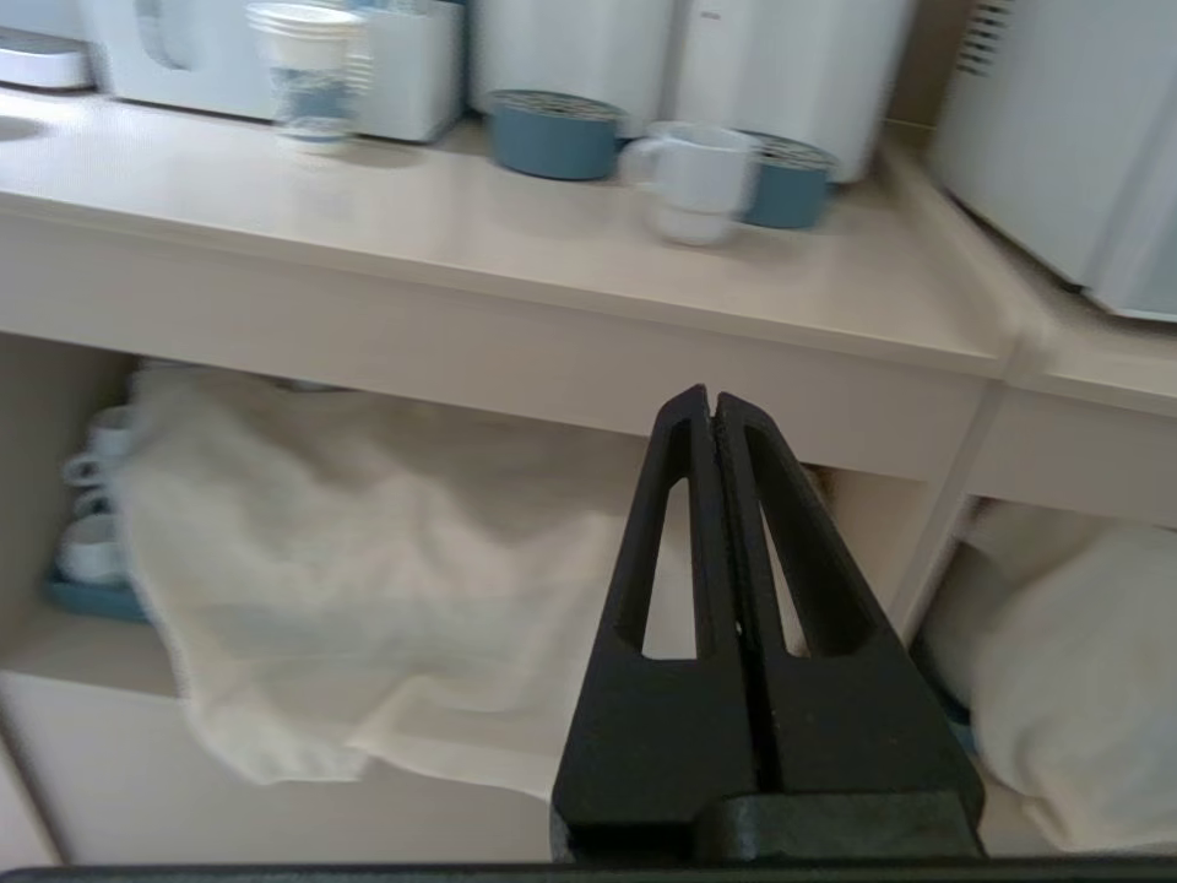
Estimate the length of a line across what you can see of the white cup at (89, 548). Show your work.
Real size ≈ 6.8 cm
Edges: (84, 517), (95, 583)
Apparent size = √((95 − 84)² + (583 − 517)²) = 67 px
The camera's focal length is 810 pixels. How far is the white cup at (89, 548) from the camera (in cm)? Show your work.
Depth = focal length × real size ÷ apparent size = 810 × 6.8 ÷ 67 = 82.2 cm
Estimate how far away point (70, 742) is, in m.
0.82
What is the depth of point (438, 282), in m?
0.50
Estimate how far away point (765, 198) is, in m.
0.65
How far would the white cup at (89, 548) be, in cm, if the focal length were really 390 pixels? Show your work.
Depth = focal length × real size ÷ apparent size = 390 × 6.8 ÷ 67 = 39.6 cm
